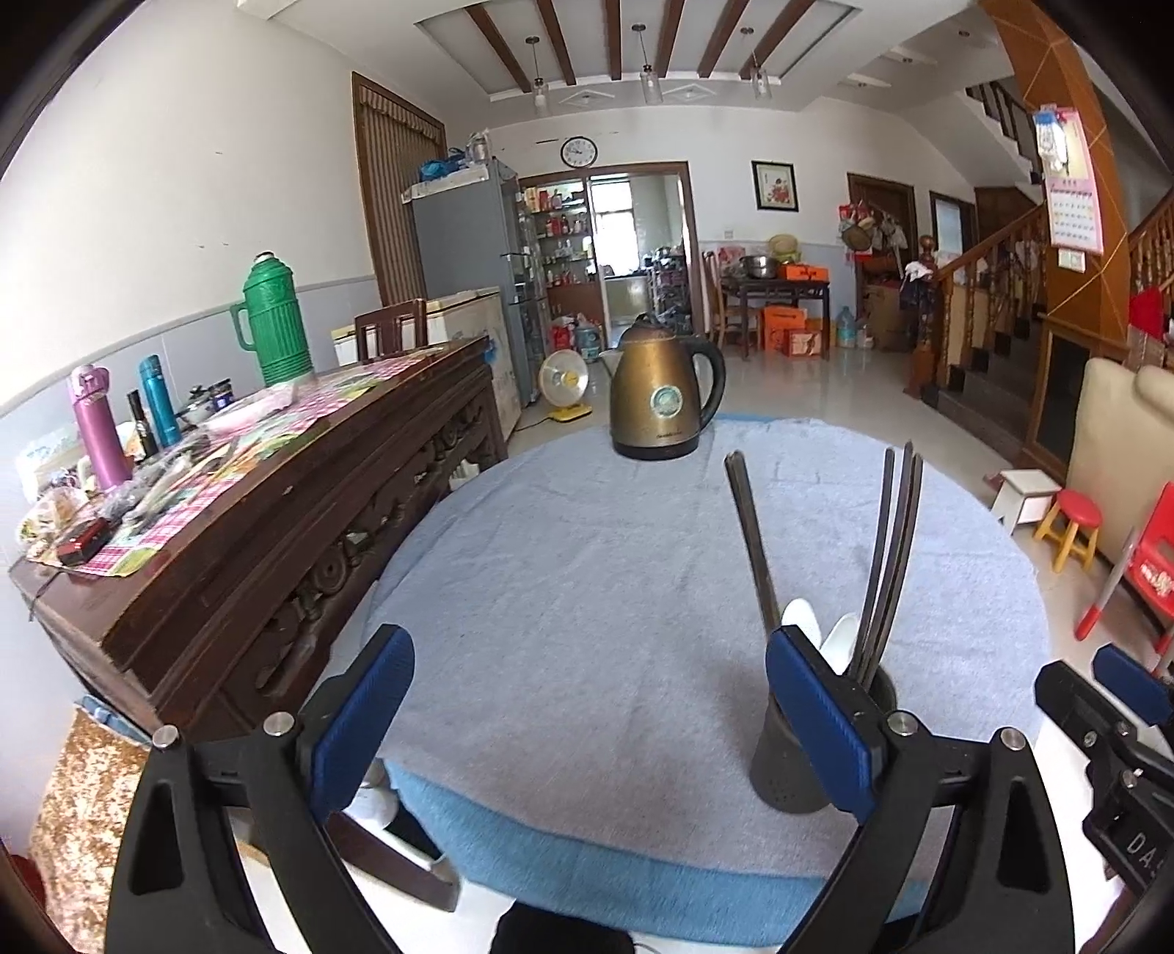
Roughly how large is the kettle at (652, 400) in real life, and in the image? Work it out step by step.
True span ≈ 21.5 cm
Opposite edges: (631, 457), (676, 336)
Span in pixels = √((676 - 631)² + (457 - 336)²) = 129 px
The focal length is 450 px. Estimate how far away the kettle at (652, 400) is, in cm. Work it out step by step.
Distance from the camera = focal length × true span / span in pixels = 450 × 21.5 / 129 = 75.0 cm
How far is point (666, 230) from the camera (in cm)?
411.5
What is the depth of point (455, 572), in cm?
53.5
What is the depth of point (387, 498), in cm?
59.7
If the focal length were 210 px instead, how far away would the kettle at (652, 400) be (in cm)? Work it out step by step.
Distance from the camera = focal length × true span / span in pixels = 210 × 21.5 / 129 = 35.0 cm
